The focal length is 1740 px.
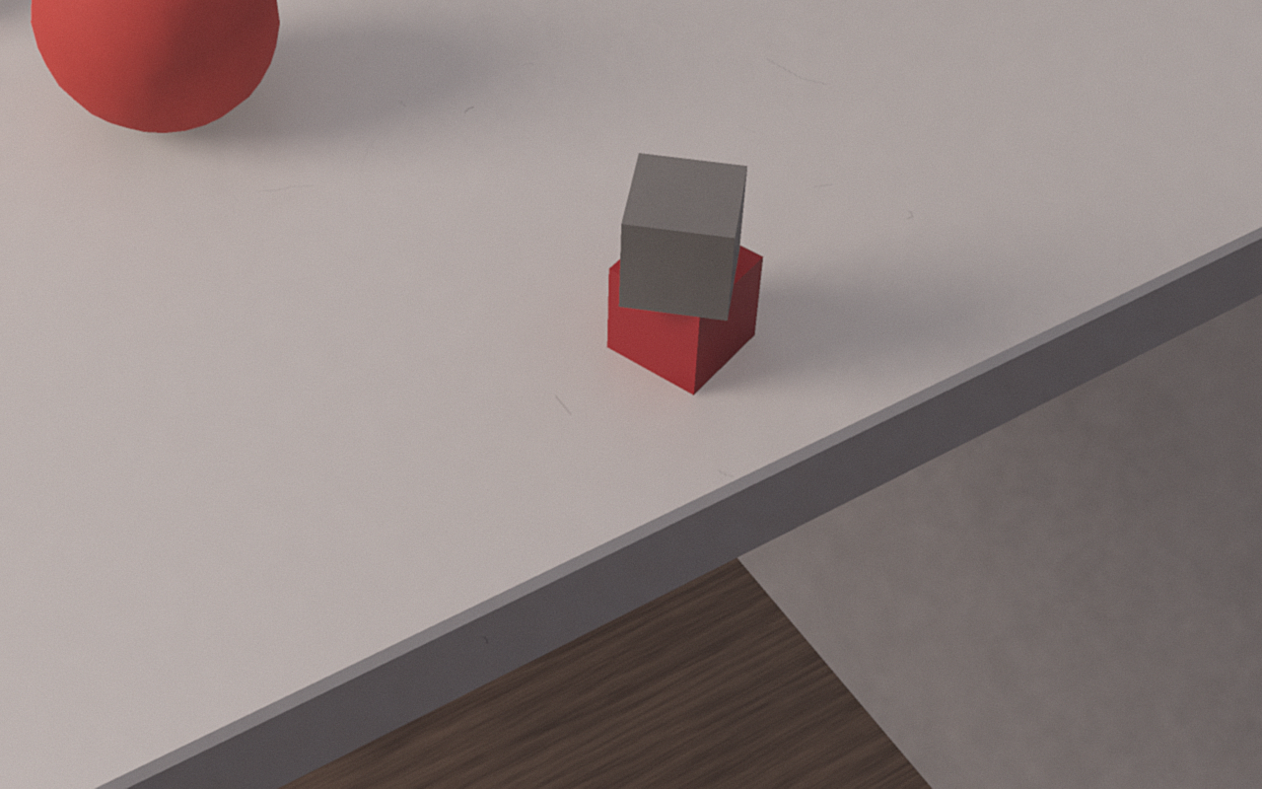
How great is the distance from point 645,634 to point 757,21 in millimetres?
876

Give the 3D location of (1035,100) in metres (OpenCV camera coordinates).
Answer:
(0.118, -0.086, 0.508)

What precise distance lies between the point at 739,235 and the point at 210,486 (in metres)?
0.136

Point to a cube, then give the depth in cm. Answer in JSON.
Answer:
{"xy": [681, 236], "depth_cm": 38.7}

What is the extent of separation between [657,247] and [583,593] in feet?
0.263

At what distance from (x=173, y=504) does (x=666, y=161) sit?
137mm

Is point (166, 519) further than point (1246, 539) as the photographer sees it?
No

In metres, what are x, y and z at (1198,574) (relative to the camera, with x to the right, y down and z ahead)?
(0.296, 0.094, 0.910)

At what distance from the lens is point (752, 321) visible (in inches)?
17.03

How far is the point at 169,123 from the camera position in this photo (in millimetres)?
468

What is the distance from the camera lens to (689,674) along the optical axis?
1.330 meters

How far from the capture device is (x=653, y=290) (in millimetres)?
400

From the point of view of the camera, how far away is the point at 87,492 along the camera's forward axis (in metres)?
0.398

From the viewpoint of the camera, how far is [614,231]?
464 millimetres

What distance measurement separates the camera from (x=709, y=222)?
0.388 meters

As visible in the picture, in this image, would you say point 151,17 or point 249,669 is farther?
point 151,17

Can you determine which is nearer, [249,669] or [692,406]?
[249,669]

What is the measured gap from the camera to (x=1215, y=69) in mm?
521
